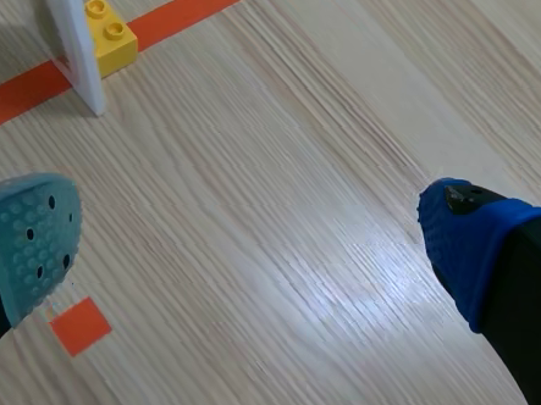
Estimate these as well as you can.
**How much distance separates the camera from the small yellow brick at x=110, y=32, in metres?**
~0.24 m

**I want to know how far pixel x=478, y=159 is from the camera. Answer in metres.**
~0.29 m

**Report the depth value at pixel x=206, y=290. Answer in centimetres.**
~24 cm

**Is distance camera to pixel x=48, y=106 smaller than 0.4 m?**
yes

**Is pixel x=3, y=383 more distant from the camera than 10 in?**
no

